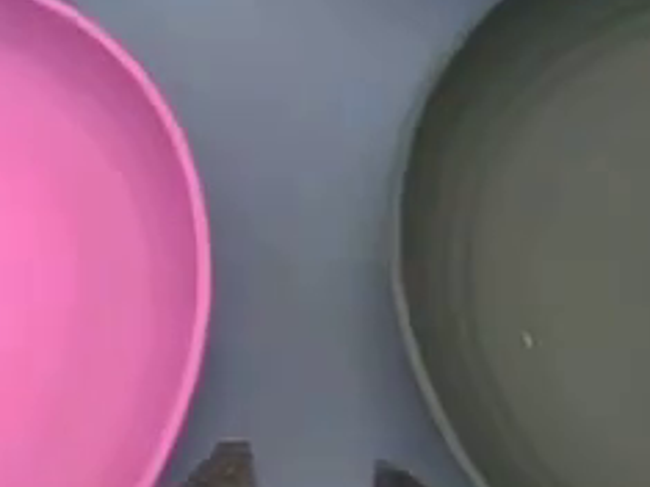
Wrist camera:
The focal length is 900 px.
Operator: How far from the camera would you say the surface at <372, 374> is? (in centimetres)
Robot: 21.3
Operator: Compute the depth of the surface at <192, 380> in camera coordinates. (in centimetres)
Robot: 18.5
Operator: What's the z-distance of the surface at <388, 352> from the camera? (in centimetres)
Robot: 21.6
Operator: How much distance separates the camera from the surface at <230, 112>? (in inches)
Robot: 9.6
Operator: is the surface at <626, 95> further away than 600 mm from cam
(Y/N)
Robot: N
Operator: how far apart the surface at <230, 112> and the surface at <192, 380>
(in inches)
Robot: 3.4
